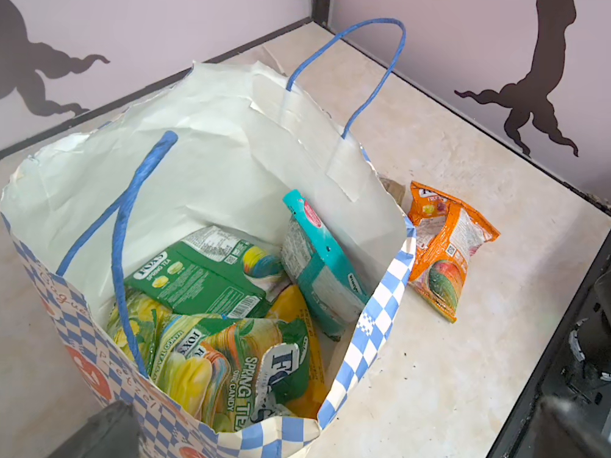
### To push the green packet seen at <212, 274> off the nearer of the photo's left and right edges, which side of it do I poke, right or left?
right

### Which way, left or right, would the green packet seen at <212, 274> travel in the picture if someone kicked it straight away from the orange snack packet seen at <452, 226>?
left

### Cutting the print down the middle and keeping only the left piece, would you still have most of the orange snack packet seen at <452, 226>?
no

